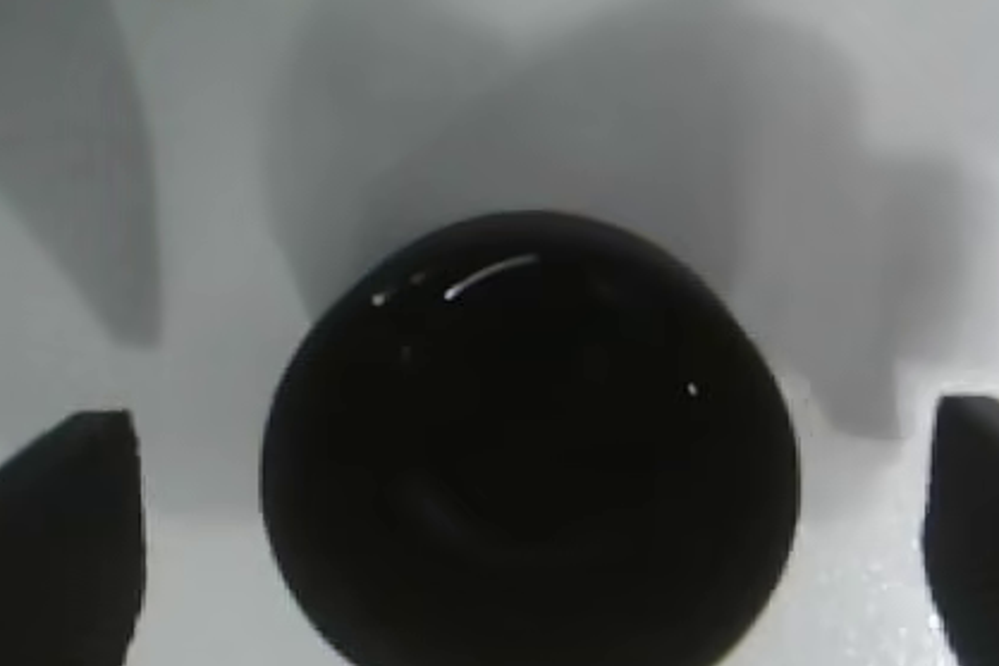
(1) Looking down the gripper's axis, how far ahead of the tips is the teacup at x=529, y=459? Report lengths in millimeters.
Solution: 31 millimeters
